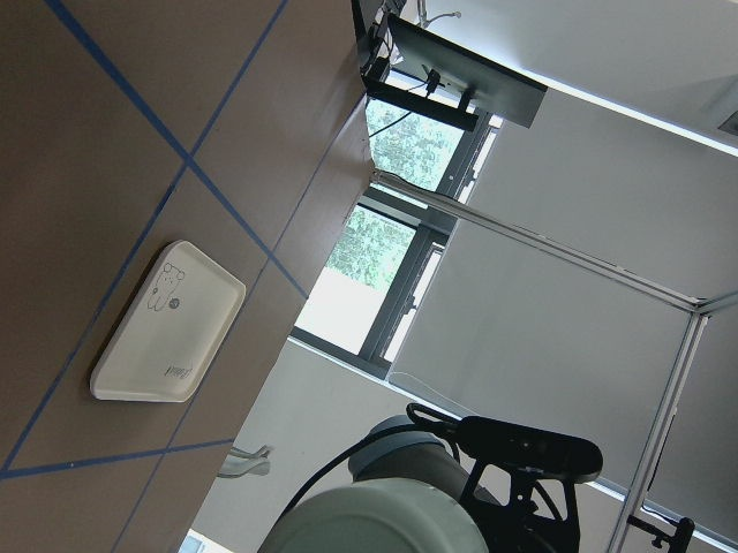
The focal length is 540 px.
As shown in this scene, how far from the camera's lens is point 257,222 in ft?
2.957

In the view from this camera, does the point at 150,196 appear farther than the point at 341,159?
No

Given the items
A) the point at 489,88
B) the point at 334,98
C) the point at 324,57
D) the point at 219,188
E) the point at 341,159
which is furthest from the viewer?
the point at 341,159

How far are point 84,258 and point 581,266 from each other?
4.083ft

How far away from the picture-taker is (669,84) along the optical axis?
2.421 metres

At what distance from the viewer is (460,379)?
99.39 inches

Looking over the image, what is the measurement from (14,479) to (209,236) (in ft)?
1.227

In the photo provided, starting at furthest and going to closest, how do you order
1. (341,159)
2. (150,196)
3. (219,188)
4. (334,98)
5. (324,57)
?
(341,159) → (334,98) → (324,57) → (219,188) → (150,196)

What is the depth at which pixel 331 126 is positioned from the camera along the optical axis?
1026mm

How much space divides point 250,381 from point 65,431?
2.025ft

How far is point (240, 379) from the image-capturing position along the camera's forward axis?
46.07 inches

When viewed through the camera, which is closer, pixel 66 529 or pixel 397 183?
pixel 66 529

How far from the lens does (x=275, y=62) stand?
729mm

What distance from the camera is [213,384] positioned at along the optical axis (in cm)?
103.1

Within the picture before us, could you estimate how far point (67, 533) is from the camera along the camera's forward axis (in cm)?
75.2

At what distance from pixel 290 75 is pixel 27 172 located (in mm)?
439

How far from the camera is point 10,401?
533 mm

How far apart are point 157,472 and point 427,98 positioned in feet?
3.093

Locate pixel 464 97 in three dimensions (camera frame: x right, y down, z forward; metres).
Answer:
(0.213, -0.407, 1.199)

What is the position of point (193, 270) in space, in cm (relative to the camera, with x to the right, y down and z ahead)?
(-25.0, -1.2, 76.3)

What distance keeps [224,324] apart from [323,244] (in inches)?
17.17

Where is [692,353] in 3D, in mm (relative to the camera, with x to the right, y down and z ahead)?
(803, 185, 1325)

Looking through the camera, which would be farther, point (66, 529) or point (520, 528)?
point (66, 529)
